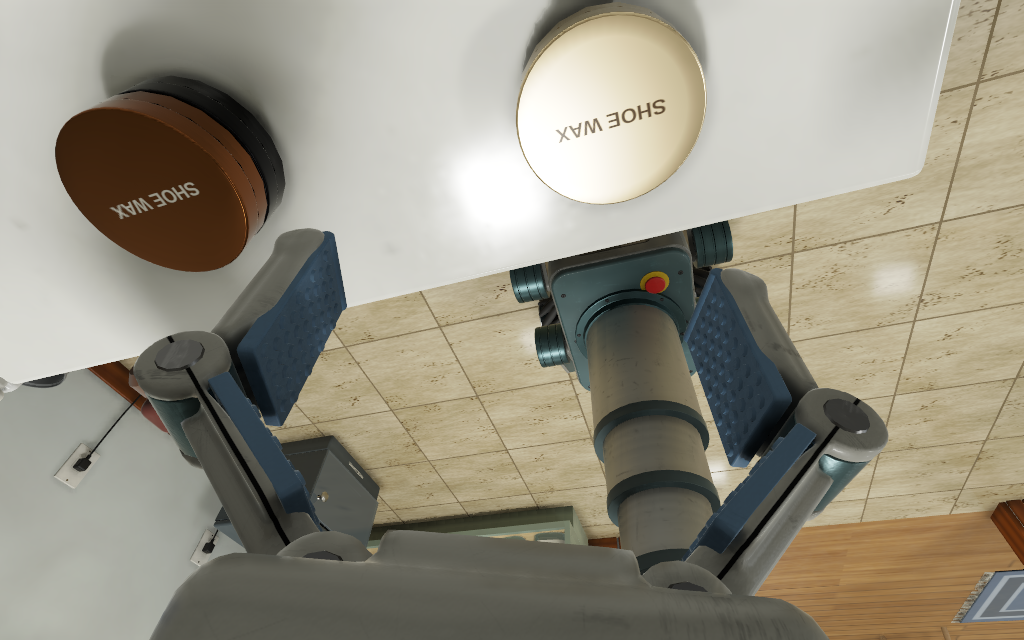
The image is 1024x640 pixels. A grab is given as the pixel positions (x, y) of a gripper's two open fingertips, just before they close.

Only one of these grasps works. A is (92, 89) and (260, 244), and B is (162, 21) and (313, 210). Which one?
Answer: A

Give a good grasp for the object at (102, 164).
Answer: [[99, 80], [269, 239]]

